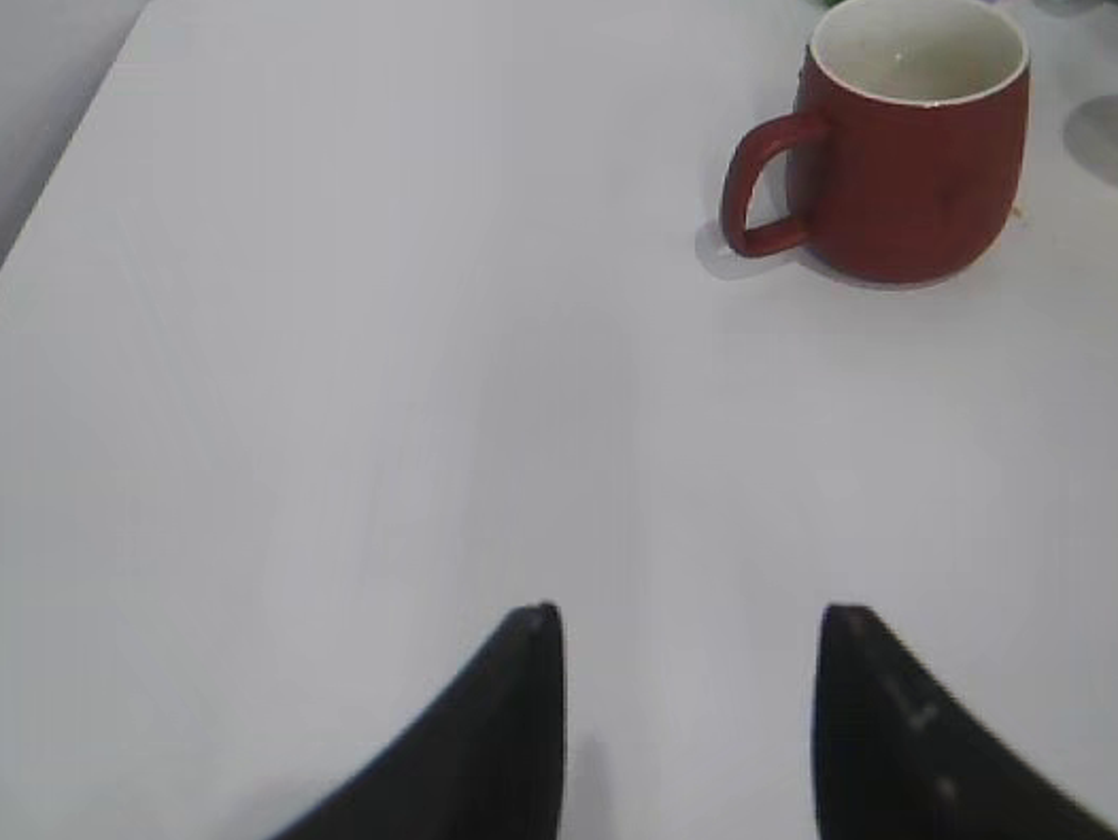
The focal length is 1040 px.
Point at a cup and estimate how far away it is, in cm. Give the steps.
Location: (904, 128)
Endpoints: (793, 113), (1020, 158)
Apparent size = √((1020 − 793)² + (158 − 113)²) = 231 px
Physical size ≈ 8.4 cm
Depth = focal length × physical size ÷ apparent size = 1040 × 8.4 ÷ 231 = 37.8 cm
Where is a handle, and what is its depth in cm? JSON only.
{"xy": [776, 137], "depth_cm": 37.7}
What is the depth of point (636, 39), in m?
0.551
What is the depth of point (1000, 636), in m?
0.309
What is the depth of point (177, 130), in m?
0.510
